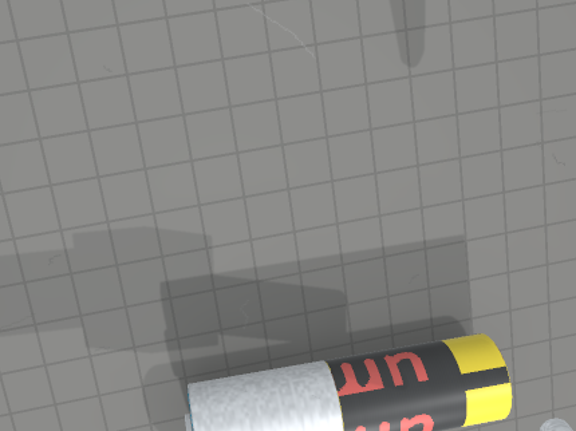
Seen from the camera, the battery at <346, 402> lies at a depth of 13.8 cm.
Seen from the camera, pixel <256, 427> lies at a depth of 13.4 cm.
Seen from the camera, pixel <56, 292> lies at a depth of 13.8 cm.
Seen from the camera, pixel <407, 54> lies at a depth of 14.0 cm.
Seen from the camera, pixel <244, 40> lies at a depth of 13.3 cm.
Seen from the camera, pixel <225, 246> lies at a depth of 14.3 cm.
